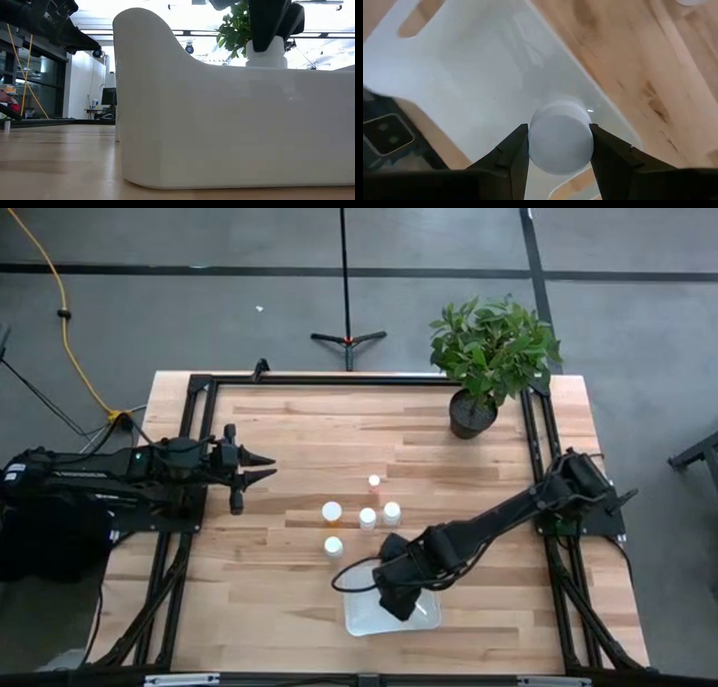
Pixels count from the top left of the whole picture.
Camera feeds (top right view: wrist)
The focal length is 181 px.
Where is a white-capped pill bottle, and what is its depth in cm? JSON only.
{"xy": [559, 139], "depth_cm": 9.3}
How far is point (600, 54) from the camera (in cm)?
18.8
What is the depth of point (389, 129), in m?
0.206
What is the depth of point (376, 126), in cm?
19.6
